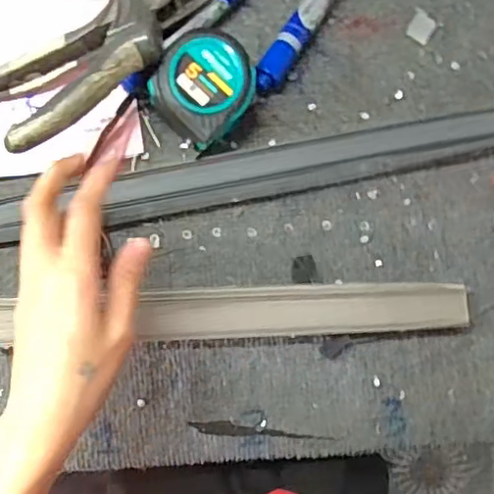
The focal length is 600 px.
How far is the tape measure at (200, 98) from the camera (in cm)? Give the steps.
Edges: (166, 124), (243, 47)
Real size ≈ 7.2 cm
Size in the image = sqrt((243 - 166)^2 + (124 - 47)^2) = 109 px
Distance from the camera = focal length * real size / size in the image = 600 * 7.2 / 109 = 39.6 cm
